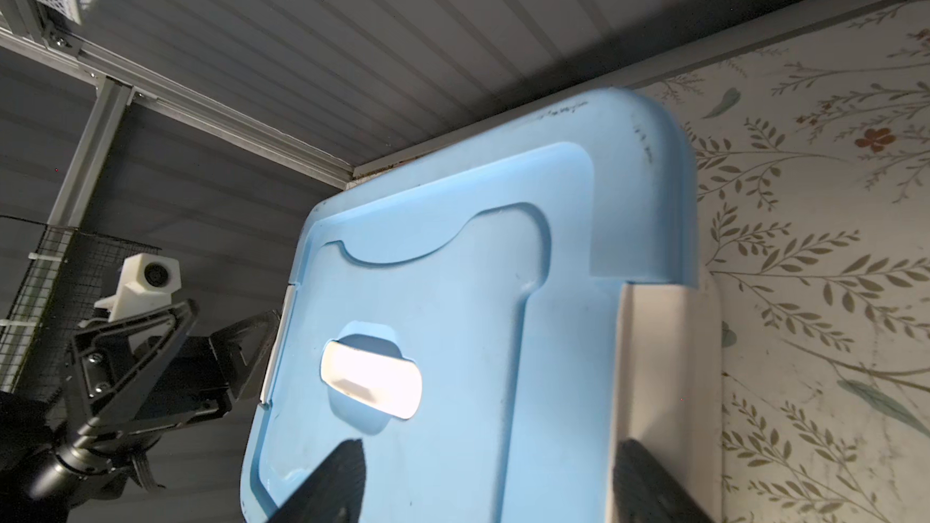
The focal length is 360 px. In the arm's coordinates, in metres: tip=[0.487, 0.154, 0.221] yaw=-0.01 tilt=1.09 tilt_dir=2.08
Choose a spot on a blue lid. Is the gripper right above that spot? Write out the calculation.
Blue lid: at (467, 286)
Where the gripper would land: (548, 453)
Gap right in the image ≈ -0.036 m
Gap up in the image ≈ 0.061 m
Image right, in the arm's axes = (cos(yaw), sin(yaw)) = (cos(-0.01), sin(-0.01)) = (1.000, -0.010)
Image up, in the arm's axes = (-sin(yaw), cos(yaw)) = (0.010, 1.000)
Move = gap right × image right + gap up × image up = -0.036 × (1.000, -0.010) + 0.061 × (0.010, 1.000) = (-0.035, 0.061) m
Target = tip + move = (0.487, 0.154) + (-0.035, 0.061) = (0.452, 0.215) m
Distance to move = √((-0.035)² + 0.061²) = 0.070 m
Lined up (within 0.02 m)? 0.070 ≥ 0.02, so no
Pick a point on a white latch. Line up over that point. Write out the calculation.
White latch: at (661, 376)
Where the gripper would land: (548, 453)
Gap right in the image ≈ 0.038 m
Gap up in the image ≈ 0.019 m
Image right, in the arm's axes = (cos(yaw), sin(yaw)) = (cos(-0.01), sin(-0.01)) = (1.000, -0.010)
Image up, in the arm's axes = (-sin(yaw), cos(yaw)) = (0.010, 1.000)
Move = gap right × image right + gap up × image up = 0.038 × (1.000, -0.010) + 0.019 × (0.010, 1.000) = (0.038, 0.019) m
Target = tip + move = (0.487, 0.154) + (0.038, 0.019) = (0.525, 0.173) m
Distance to move = √(0.038² + 0.019²) = 0.042 m
Already lined up (within 0.02 m)? 0.042 ≥ 0.02, so no
